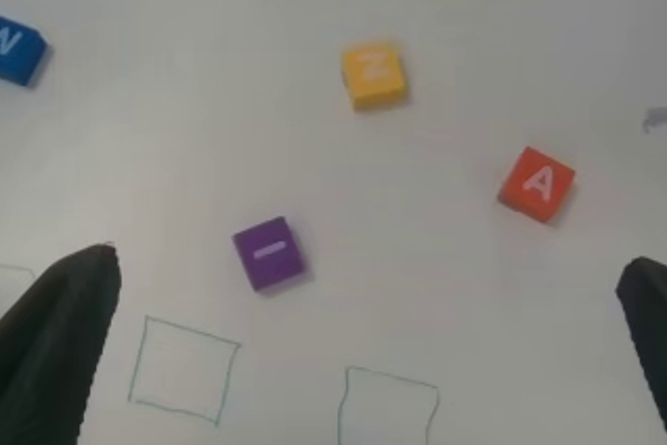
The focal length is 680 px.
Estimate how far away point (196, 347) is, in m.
0.365
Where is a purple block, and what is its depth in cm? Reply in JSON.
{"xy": [267, 244], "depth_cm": 35.8}
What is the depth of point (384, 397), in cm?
36.1
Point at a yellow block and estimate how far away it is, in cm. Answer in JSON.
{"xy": [374, 74], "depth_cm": 37.4}
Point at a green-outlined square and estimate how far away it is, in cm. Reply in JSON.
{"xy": [183, 366], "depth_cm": 36.4}
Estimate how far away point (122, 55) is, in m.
0.394
